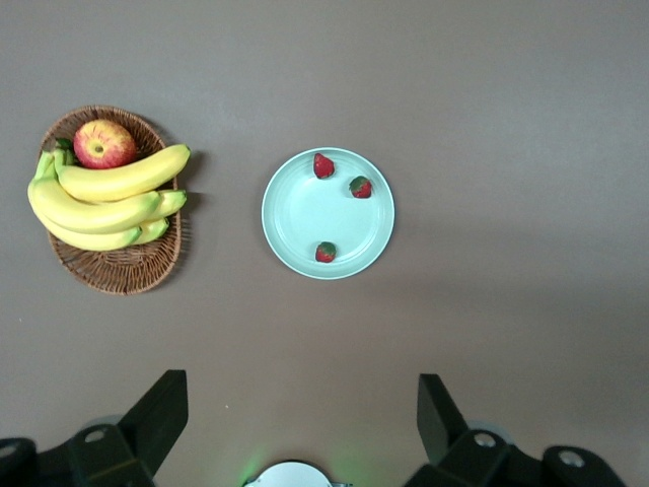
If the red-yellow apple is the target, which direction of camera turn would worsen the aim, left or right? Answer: Right.
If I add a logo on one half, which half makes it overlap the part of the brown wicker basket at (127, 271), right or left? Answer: Left.
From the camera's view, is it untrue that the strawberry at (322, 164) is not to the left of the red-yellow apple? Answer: No.
